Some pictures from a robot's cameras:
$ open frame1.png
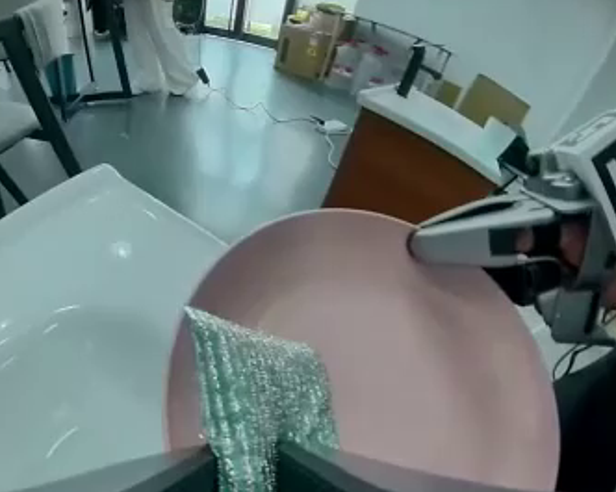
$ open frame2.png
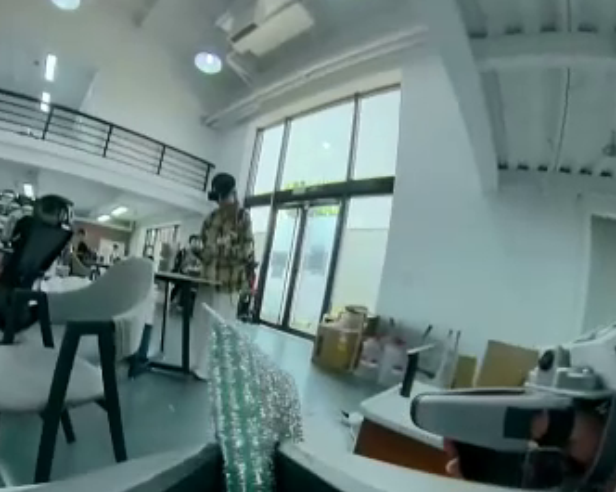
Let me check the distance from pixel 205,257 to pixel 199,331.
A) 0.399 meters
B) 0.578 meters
B)
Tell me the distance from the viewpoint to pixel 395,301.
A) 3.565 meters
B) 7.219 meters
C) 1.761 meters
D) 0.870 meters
A)
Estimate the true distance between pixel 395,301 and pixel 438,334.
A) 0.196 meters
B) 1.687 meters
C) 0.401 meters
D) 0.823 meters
D)
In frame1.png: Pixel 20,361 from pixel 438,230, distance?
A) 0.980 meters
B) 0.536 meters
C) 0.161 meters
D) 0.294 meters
D)
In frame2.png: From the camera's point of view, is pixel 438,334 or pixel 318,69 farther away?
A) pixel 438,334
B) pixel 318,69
B)
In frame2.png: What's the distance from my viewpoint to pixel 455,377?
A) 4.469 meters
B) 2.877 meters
B)
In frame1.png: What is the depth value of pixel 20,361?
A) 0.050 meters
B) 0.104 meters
B)
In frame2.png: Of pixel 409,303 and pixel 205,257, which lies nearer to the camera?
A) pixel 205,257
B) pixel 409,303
A)
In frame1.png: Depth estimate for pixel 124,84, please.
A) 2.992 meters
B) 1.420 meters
B)
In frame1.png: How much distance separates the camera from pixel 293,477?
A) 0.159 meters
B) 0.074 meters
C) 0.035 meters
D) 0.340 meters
B)
